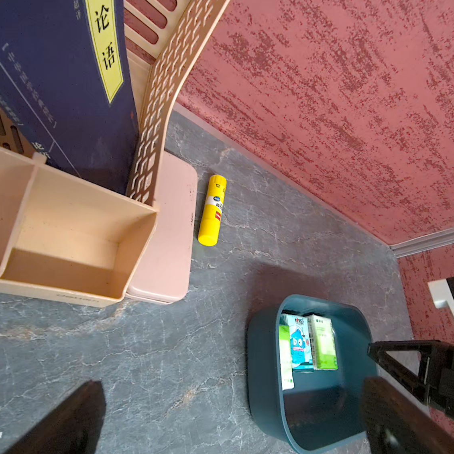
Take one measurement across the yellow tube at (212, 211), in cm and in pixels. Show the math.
Actual size ≈ 9.8 cm
Opposite edges: (206, 246), (219, 175)
Size in pixels = √((219 − 206)² + (246 − 175)²) = 72 px
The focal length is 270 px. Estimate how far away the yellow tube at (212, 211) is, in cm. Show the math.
Distance from the camera = focal length × actual size ÷ size in pixels = 270 × 9.8 ÷ 72 = 36.8 cm
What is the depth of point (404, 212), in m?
0.715
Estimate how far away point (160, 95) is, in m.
0.294
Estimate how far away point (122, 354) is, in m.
0.257
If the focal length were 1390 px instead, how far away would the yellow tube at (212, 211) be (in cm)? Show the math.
Distance from the camera = focal length × actual size ÷ size in pixels = 1390 × 9.8 ÷ 72 = 189.2 cm
